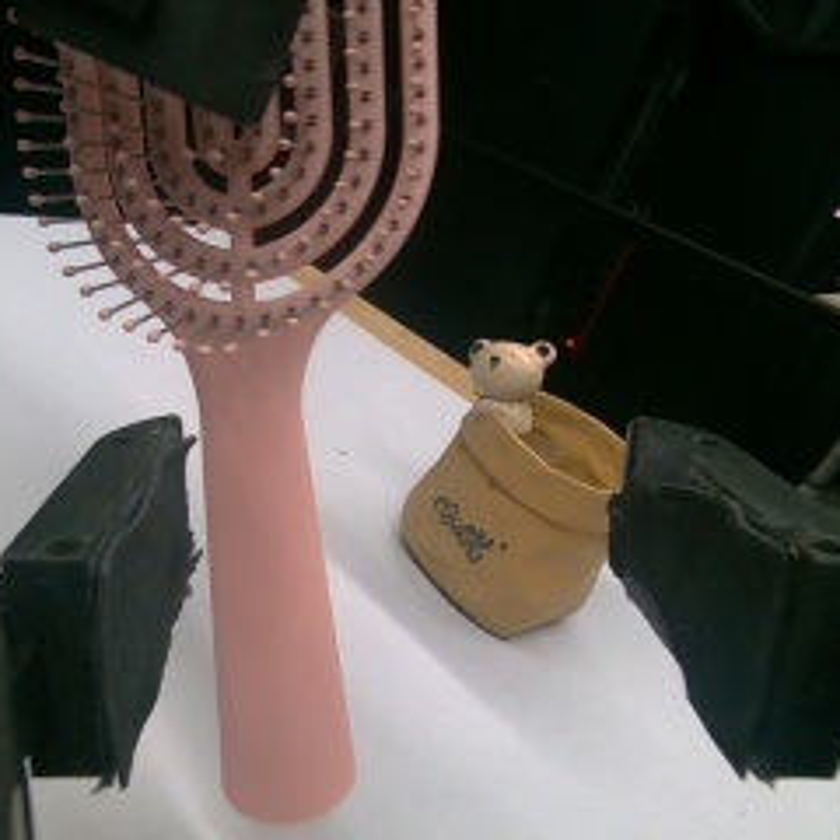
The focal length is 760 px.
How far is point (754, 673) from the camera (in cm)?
7.4
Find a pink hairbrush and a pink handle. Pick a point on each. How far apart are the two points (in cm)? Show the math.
Pink hairbrush: pixel (222, 201), depth ≈ 14.8 cm
Pink handle: pixel (281, 680), depth ≈ 15.8 cm
Difference across the image ≈ 9.7 cm
Depth difference = 15.8 - 14.8 = 1.0 cm
Distance = √(difference across the image² + depth difference²) = √(9.7² + 1.0²) = 9.8 cm
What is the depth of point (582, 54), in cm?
160.4
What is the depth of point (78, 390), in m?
0.36
